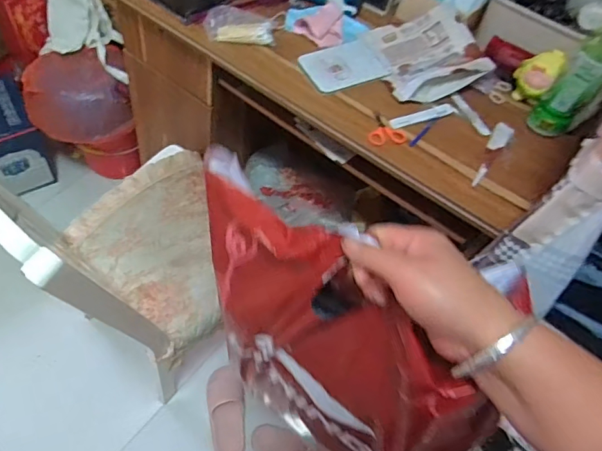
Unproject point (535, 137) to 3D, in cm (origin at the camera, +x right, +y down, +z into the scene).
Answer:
(39.2, -14.7, 88.0)

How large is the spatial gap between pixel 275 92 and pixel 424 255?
61.3 centimetres

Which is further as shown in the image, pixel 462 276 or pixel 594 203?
pixel 594 203

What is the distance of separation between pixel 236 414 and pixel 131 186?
0.64 m

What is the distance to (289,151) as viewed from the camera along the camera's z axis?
1.42 meters

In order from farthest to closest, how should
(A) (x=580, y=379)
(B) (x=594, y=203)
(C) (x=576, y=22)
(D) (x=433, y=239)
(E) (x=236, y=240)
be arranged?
(C) (x=576, y=22), (B) (x=594, y=203), (E) (x=236, y=240), (D) (x=433, y=239), (A) (x=580, y=379)

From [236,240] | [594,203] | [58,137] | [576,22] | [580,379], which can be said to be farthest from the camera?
[58,137]

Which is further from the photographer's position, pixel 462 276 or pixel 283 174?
pixel 283 174

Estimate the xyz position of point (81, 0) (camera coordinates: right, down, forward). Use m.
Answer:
(-0.617, -0.627, 1.255)

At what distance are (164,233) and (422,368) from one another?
78.2 centimetres

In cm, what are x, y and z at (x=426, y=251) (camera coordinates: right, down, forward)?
(8.7, 2.0, 34.8)

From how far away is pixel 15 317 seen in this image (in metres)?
1.26

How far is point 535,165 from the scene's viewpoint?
0.85 metres

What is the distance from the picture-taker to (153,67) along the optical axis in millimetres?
1093

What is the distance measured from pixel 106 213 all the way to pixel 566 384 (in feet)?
3.11

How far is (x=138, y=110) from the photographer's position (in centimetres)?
123.7

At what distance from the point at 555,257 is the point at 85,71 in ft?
3.89

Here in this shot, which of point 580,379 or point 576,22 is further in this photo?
point 576,22

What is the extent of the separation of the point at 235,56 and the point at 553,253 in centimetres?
63.7

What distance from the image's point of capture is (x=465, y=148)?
0.88 m

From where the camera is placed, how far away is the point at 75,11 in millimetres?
1262

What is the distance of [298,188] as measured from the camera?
127.3 cm

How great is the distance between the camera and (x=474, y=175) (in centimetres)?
81.8
